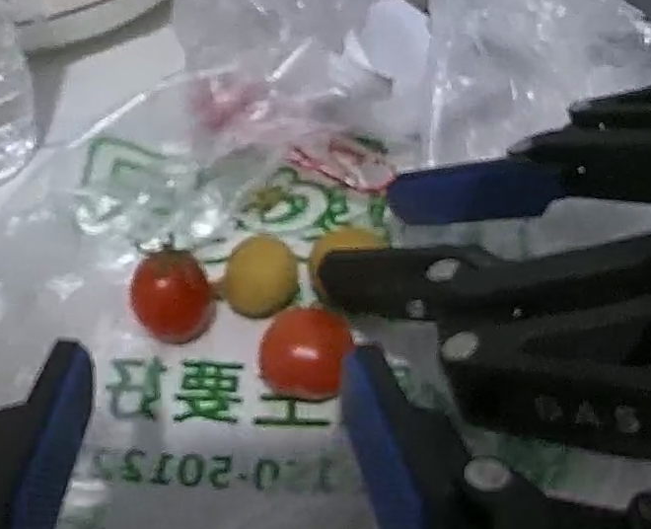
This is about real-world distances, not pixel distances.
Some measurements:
Question: Distance between the point at column 456, row 151 and the point at column 45, row 70 please
Answer: My estimate is 23.2 centimetres.

Question: camera to the point at column 611, row 494 distance pls
Answer: Its depth is about 15.7 centimetres.

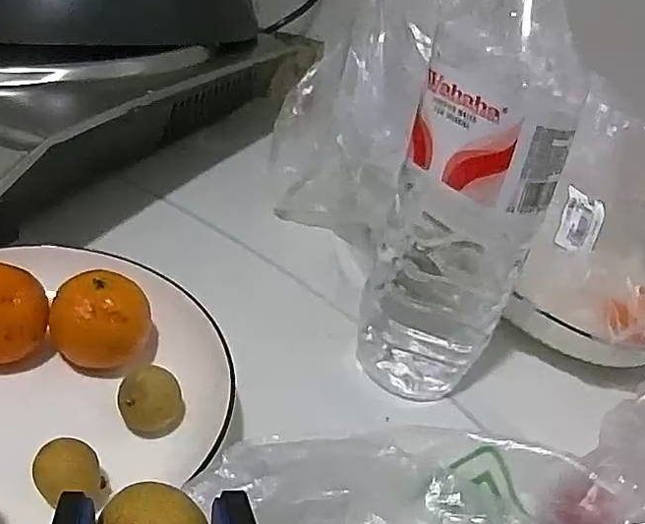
Question: Distance between the point at column 642, row 320 and the point at column 232, row 390 please
Answer: My estimate is 24.1 centimetres.

Question: camera to the point at column 541, row 28 distance pls
Answer: Its depth is about 21.8 centimetres.

